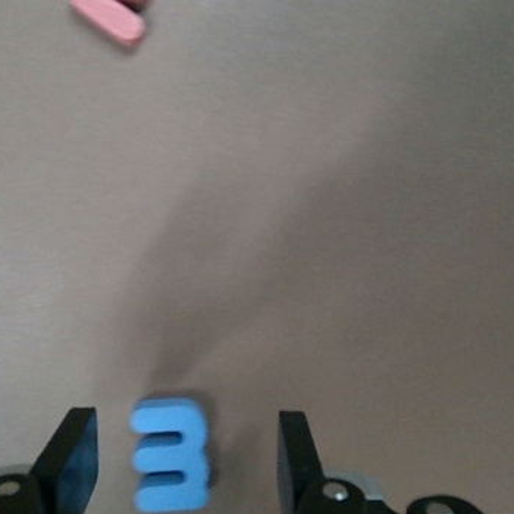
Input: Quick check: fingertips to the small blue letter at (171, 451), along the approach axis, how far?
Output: Roughly 0.9 inches
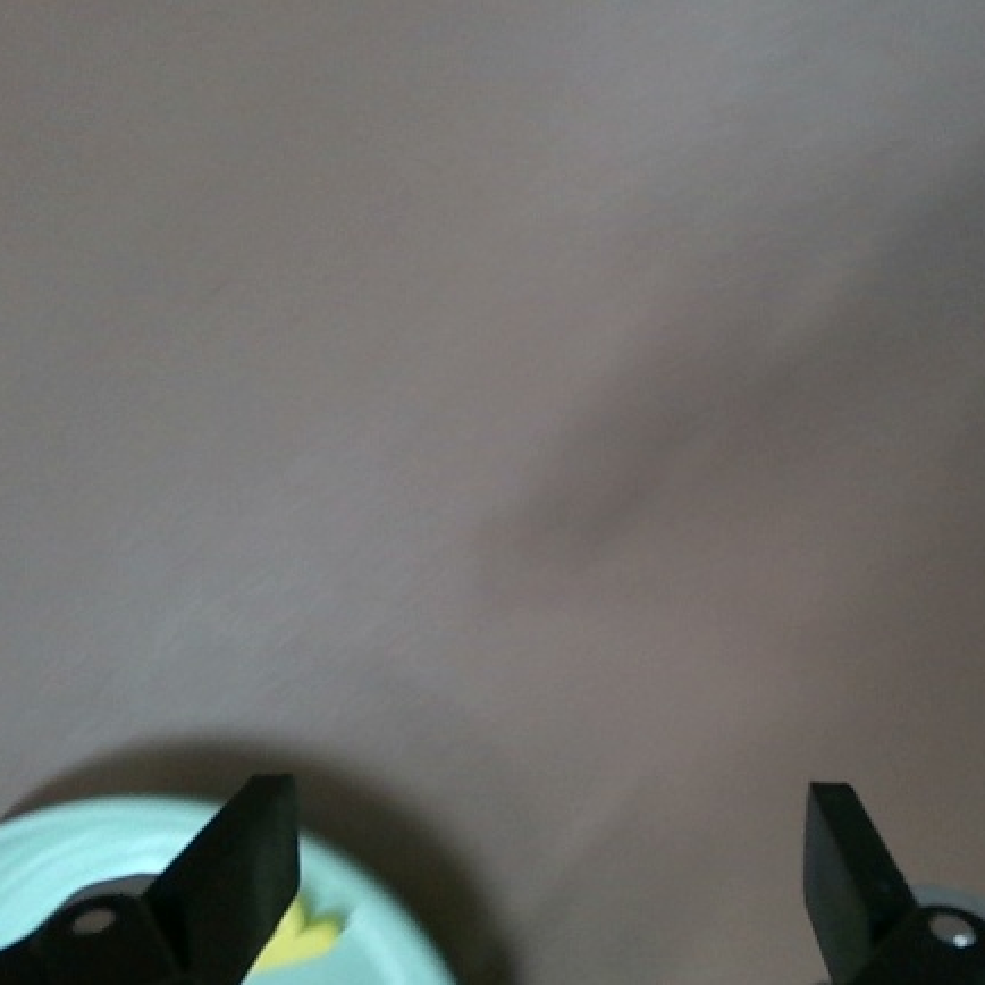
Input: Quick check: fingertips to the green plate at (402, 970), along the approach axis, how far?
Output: Roughly 3.9 inches
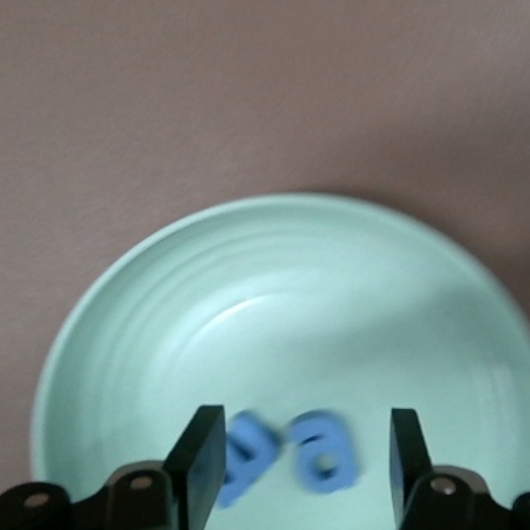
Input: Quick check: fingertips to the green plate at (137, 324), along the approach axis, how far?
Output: Roughly 2.4 inches
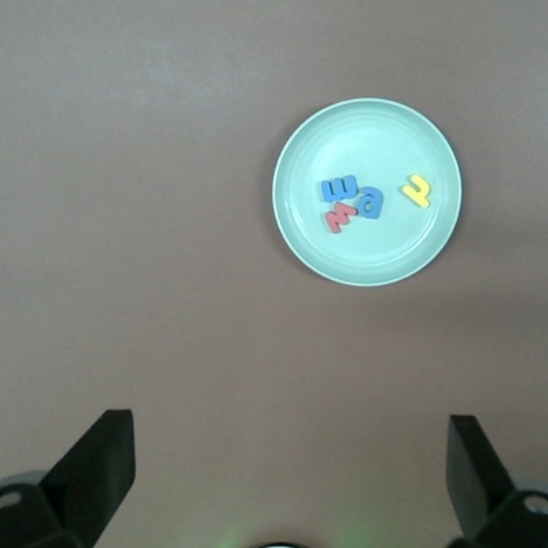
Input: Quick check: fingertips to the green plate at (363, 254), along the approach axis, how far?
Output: Roughly 17.0 inches
